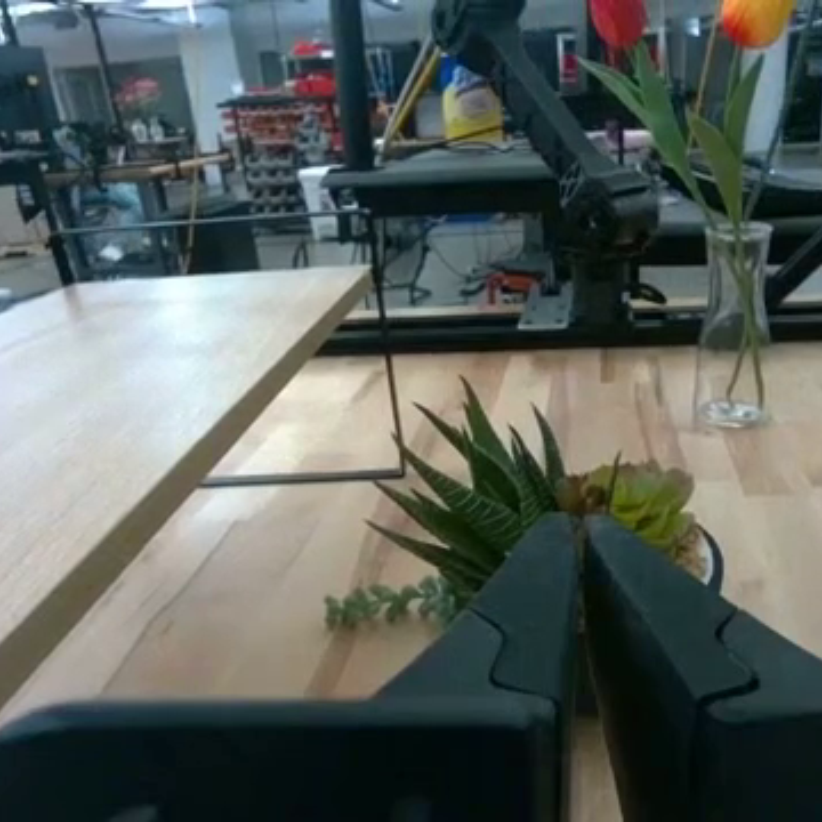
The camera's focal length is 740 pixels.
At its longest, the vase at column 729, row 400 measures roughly 14.8 cm.
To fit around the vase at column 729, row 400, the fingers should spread 4.4 cm.
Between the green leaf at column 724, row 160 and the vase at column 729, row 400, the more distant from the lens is the vase.
